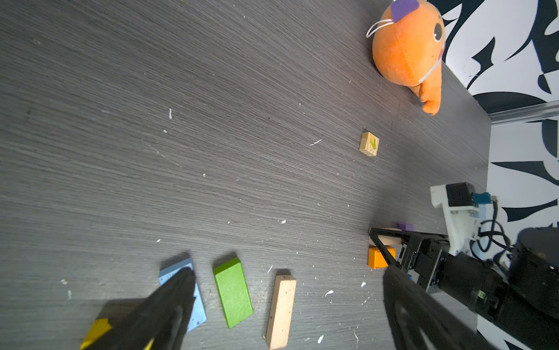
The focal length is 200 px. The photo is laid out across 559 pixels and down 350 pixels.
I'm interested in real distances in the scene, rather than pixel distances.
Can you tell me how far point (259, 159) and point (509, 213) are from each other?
2.701ft

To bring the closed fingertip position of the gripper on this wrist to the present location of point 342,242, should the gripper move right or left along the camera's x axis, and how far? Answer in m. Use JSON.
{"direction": "right", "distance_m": 0.092}

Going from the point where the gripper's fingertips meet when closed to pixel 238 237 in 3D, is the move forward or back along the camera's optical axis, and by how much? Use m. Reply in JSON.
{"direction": "forward", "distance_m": 0.139}

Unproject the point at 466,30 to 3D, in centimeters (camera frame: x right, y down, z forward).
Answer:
(43.3, -30.6, 46.6)

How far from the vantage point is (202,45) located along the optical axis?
0.217m

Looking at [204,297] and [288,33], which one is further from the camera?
[288,33]

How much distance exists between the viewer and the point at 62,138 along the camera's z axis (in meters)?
0.162

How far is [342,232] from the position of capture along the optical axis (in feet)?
1.029

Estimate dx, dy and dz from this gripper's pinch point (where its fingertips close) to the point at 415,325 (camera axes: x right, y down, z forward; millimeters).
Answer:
(45, 0, -27)

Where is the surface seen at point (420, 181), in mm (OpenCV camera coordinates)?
(295, 29, 428)

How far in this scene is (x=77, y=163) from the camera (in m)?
0.166

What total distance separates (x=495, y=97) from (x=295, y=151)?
765mm

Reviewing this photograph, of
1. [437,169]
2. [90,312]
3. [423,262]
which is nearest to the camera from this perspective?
[90,312]

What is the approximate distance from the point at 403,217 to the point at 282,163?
294mm

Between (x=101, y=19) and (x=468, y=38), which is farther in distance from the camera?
(x=468, y=38)

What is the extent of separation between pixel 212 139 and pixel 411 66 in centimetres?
30.7

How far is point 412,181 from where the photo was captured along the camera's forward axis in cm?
41.4

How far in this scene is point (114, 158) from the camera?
0.584 ft

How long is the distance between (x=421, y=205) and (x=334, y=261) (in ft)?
0.855

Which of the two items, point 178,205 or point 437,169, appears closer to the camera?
point 178,205

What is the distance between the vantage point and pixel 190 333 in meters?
0.205

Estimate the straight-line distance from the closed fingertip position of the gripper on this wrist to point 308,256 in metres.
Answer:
0.202

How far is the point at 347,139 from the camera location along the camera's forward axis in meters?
0.323

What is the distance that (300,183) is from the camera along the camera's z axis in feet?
0.908

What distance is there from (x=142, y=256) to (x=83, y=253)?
4.2 centimetres

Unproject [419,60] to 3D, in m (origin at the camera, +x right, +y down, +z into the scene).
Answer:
(0.201, -0.149, 0.292)

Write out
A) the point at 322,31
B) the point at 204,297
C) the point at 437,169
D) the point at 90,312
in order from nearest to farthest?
the point at 90,312 → the point at 204,297 → the point at 322,31 → the point at 437,169
